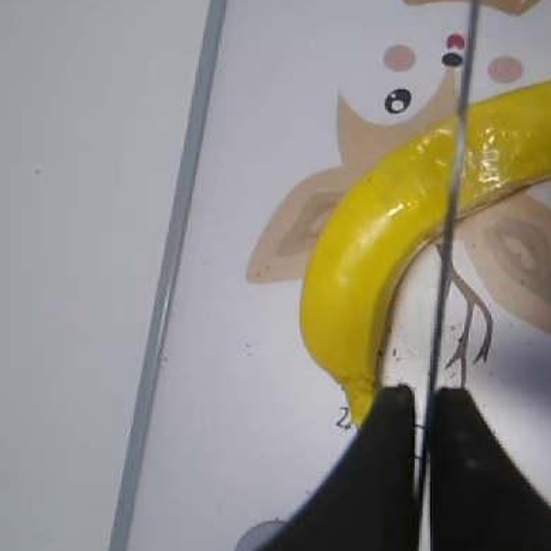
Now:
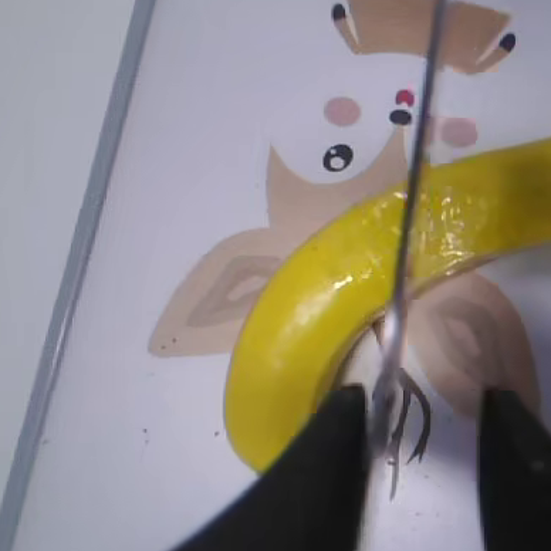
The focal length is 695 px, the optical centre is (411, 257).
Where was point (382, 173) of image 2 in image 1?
[436, 113]
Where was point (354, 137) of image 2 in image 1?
[411, 80]
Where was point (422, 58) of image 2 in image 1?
[468, 5]
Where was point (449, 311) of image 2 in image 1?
[504, 230]
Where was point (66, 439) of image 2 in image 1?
[183, 356]
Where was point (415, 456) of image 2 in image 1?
[480, 357]
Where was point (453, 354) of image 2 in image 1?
[508, 269]
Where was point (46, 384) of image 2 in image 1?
[164, 310]
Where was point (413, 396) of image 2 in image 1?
[476, 307]
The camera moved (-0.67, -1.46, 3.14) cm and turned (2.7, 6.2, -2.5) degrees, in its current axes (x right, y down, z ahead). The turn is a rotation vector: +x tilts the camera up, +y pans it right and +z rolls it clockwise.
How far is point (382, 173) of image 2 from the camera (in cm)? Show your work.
In image 1: (436, 113)
Lens distortion: small
Corrected for the turn = (436, 113) rotated by (-2.7, -6.2, 2.5) degrees = (366, 146)
Shift in y = 146 - 173 = -27 px
Pixels from centre = 146 - 257 = -111 px
Depth = (focal length × move down - pixels from centre × move ahead) / shift = (695 × (-1.46) - (-111) × 3.14) / (-27) = (-1014.7 - (-348.54)) / (-27) = -666.16 / (-27) = 24.7 cm
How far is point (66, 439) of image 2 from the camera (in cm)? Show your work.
In image 1: (183, 356)
Lens distortion: small
Corrected for the turn = (183, 356) rotated by (-2.7, -6.2, 2.5) degrees = (89, 382)
Shift in y = 382 - 439 = -57 px
Pixels from centre = 382 - 257 = 125 px
Depth = (focal length × move down - pixels from centre × move ahead) / shift = (695 × (-1.46) - 125 × 3.14) / (-57) = (-1014.7 - 392.5) / (-57) = -1407.2 / (-57) = 24.7 cm
